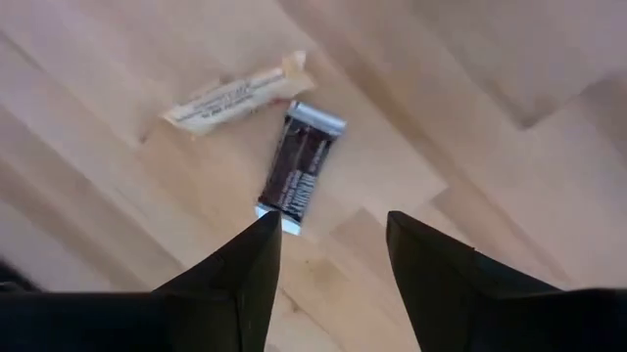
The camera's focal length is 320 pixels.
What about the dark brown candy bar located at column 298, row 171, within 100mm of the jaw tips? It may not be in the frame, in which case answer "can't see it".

yes

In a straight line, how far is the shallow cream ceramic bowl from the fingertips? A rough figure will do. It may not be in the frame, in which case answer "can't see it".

can't see it

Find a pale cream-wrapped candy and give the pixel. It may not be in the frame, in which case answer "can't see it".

column 235, row 93

